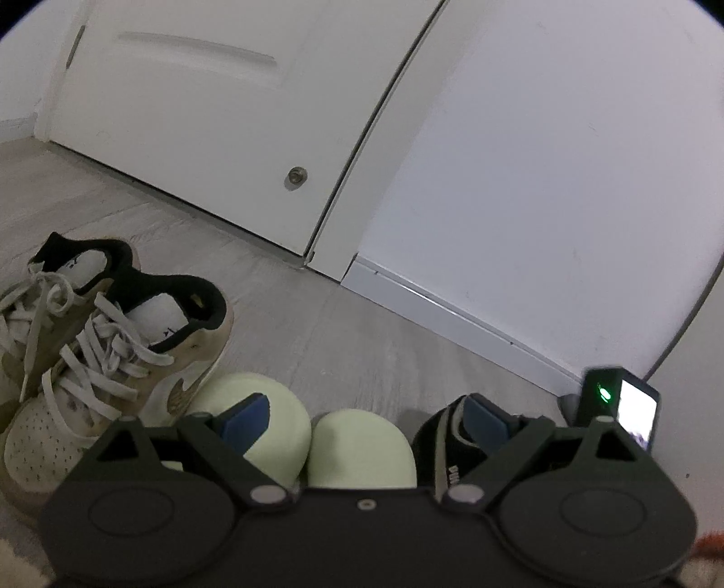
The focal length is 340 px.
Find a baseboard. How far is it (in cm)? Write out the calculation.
Position in the image: (365, 278)
Endpoints: (457, 343), (471, 315)
Apparent size = sqrt((471 - 457)^2 + (343 - 315)^2) = 31 px
Real size: about 5.7 cm
Depth = focal length * real size / apparent size = 340 * 5.7 / 31 = 62.5 cm
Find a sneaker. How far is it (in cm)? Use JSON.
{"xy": [96, 384], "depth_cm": 14.9}
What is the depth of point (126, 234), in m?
0.417
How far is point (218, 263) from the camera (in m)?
0.476
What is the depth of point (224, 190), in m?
0.539
